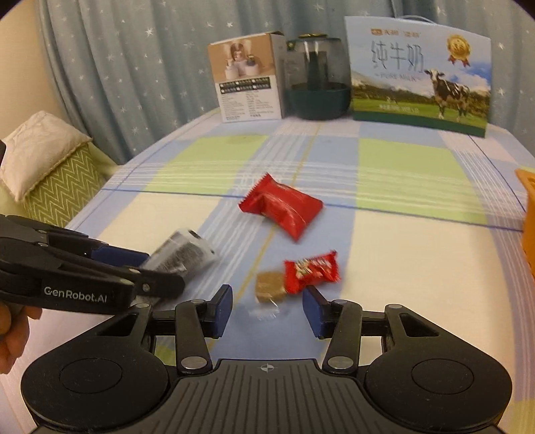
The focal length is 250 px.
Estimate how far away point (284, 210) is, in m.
0.21
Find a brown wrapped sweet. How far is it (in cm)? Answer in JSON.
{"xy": [270, 284], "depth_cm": 17.0}
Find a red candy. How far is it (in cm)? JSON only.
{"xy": [311, 270], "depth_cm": 16.7}
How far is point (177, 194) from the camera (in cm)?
30.8
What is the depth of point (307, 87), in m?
0.39
